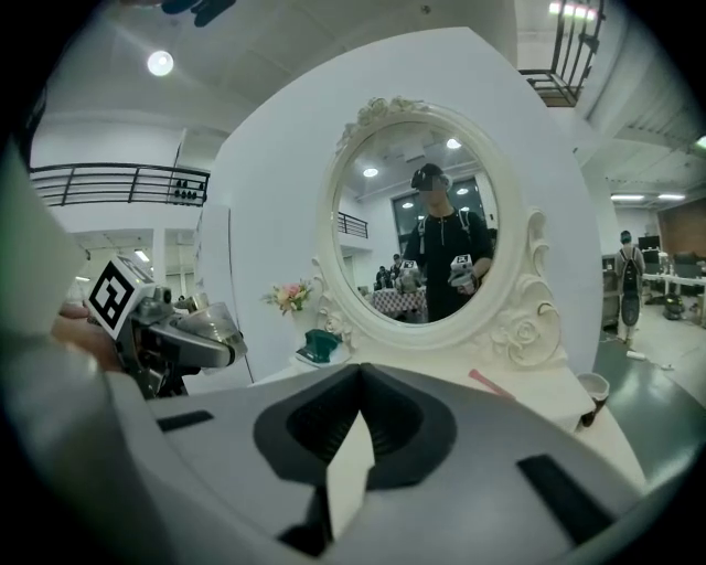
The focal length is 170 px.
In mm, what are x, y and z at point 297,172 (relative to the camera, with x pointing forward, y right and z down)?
(648, -273, -492)

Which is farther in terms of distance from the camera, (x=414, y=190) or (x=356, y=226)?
(x=356, y=226)

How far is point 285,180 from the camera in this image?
2.327ft

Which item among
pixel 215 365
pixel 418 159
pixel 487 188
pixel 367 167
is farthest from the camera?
pixel 367 167

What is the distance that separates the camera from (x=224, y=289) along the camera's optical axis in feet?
4.173

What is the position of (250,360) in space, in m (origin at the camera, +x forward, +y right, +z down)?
(1.268, -0.962, 0.708)

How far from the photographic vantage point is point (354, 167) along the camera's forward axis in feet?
1.574

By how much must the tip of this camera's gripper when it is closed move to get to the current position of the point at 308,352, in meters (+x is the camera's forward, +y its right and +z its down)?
(0.357, -0.141, 0.158)

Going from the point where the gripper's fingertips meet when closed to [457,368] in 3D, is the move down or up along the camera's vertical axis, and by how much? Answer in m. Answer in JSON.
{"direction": "down", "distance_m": 0.144}

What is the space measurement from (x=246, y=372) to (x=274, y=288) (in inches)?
54.34

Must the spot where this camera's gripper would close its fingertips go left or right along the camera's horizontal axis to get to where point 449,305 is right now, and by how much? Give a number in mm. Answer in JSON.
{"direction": "right", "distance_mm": 226}

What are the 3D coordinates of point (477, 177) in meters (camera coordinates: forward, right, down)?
(0.302, 0.278, -0.245)

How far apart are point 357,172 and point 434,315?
0.483 meters

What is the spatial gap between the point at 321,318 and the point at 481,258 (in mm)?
505

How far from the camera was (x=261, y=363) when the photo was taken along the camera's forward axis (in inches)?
44.76

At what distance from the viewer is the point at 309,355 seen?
45.4 cm

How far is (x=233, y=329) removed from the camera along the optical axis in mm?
167

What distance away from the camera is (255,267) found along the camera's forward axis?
0.983 m

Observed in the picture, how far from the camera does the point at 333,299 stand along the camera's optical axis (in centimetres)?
51.9

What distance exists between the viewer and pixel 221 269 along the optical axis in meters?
1.260

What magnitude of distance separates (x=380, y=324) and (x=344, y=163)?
510mm

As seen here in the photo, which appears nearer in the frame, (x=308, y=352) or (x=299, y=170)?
(x=308, y=352)

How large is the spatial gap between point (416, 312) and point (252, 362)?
152.6 cm

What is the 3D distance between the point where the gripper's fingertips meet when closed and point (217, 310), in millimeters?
170

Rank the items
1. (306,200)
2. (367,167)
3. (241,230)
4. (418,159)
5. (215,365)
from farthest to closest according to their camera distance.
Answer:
(241,230) > (306,200) > (367,167) > (418,159) > (215,365)

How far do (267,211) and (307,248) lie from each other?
435 mm

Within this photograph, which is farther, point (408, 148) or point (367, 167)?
point (367, 167)
